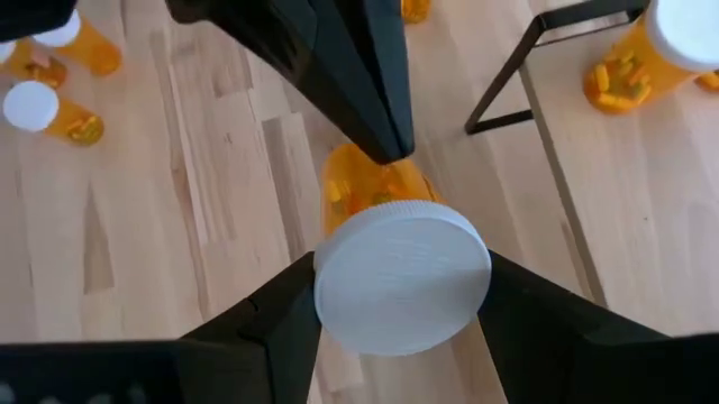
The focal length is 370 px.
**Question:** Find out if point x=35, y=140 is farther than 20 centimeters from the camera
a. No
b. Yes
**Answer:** b

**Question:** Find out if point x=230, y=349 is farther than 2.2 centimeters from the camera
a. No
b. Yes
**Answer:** b

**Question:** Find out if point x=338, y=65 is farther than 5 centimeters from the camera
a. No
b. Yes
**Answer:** b

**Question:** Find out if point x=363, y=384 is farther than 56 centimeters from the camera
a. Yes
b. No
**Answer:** b

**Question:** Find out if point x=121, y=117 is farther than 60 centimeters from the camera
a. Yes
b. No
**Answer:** b

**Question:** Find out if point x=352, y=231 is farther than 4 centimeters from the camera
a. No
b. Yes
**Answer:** b

